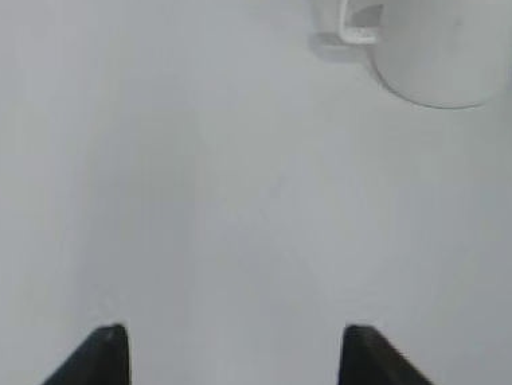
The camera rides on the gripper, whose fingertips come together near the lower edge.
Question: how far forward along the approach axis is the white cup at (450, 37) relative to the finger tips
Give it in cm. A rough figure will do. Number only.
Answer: 29

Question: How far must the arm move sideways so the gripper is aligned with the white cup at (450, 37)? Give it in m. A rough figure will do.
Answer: right by 0.13

